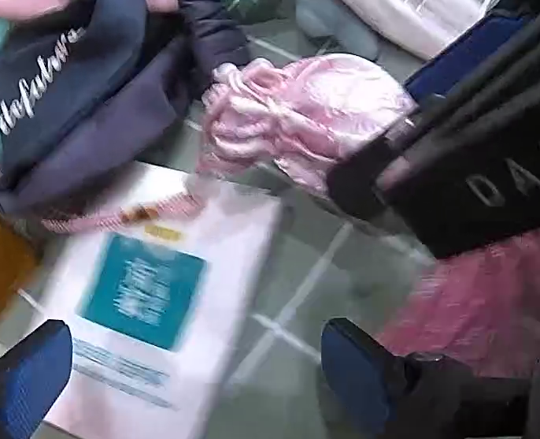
Of the point at 54,193 and the point at 198,107, nearest the camera position is the point at 54,193.
Of the point at 245,377 and the point at 186,152, nearest the camera position is the point at 245,377.
The camera depth at the point at 176,191 is 0.20 m.
The point at 6,94 sits 0.21 m from the camera.
The point at 108,258 lies at roughly 0.20 m from the camera.
